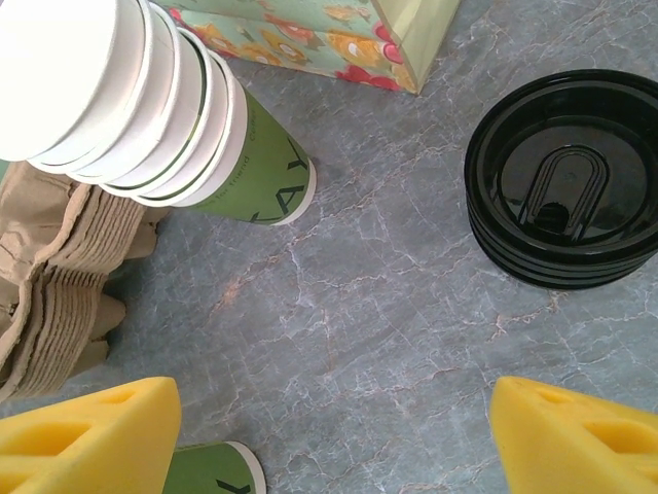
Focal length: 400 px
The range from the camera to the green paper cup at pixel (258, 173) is 22 cm.
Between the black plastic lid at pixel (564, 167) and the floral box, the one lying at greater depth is the floral box.
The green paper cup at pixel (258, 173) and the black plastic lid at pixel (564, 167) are 15 cm apart.
